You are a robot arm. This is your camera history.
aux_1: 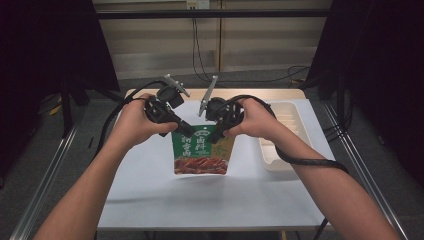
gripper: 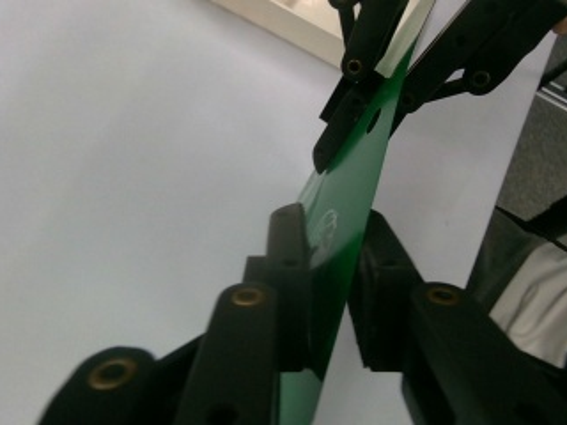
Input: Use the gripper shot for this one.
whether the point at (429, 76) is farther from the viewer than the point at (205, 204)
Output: No.
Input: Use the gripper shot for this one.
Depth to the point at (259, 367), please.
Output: 5.6 cm.
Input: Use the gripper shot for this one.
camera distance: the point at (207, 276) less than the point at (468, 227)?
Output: Yes.
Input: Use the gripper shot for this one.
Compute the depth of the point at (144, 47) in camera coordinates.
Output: 34.3 cm.
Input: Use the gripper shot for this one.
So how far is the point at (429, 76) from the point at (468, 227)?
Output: 25.2 cm.
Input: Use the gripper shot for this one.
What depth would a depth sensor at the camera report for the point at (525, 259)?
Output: 46.5 cm.
